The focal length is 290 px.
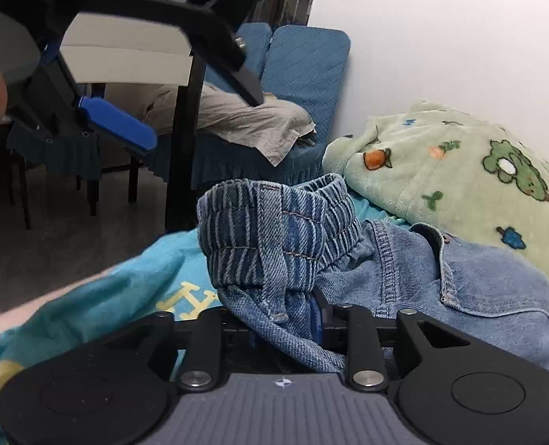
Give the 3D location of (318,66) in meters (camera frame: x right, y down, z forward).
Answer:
(0.166, -0.608, 1.021)

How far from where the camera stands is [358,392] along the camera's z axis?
5.2 centimetres

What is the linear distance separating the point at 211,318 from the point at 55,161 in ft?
3.794

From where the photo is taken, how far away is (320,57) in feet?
3.315

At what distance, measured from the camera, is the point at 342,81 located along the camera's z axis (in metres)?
1.042

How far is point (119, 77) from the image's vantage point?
0.455 meters

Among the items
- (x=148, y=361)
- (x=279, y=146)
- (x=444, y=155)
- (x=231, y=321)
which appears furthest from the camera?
(x=279, y=146)

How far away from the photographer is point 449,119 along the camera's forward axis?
627 mm

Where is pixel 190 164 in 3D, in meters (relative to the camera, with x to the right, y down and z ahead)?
(-0.208, -0.145, 0.701)

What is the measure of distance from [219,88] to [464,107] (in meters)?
0.939

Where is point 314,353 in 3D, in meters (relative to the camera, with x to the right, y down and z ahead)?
(0.012, 0.041, 0.085)

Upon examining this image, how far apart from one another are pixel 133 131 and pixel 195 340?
12.7 centimetres

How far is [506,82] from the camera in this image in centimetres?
72.2

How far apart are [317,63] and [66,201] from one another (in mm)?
1249

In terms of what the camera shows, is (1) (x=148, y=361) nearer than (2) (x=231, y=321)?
Yes

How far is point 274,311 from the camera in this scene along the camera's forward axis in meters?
0.099

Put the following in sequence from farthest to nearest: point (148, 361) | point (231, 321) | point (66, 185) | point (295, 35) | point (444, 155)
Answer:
point (66, 185), point (295, 35), point (444, 155), point (231, 321), point (148, 361)

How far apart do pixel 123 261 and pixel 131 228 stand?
0.737ft

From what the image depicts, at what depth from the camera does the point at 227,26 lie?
3.61 inches

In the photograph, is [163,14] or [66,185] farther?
[66,185]

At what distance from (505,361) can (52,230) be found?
4.099 ft

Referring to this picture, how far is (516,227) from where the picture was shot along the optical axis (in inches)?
14.48

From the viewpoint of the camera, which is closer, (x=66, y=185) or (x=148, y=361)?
(x=148, y=361)
